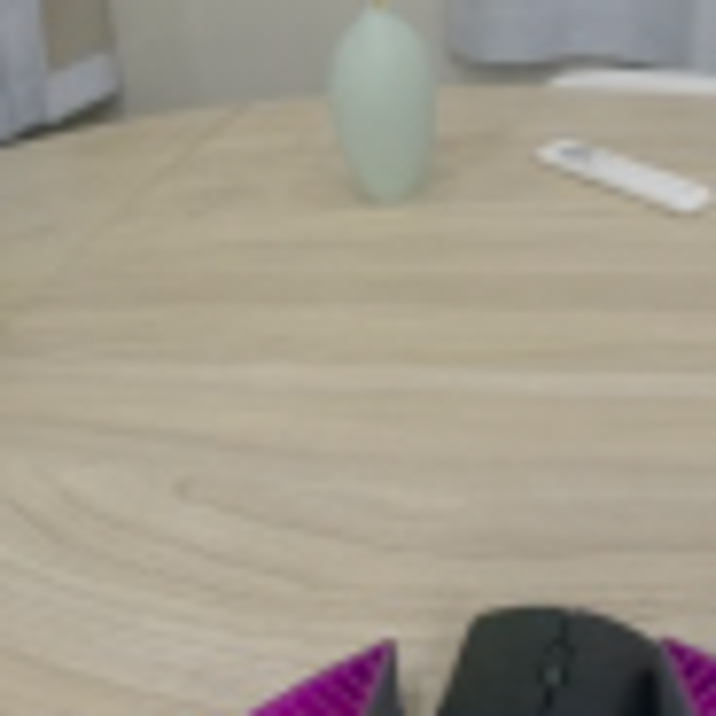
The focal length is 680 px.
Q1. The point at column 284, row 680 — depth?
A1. 7.8 in.

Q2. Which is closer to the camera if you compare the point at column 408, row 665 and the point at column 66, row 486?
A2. The point at column 408, row 665.

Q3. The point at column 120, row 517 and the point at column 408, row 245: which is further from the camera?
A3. The point at column 408, row 245.

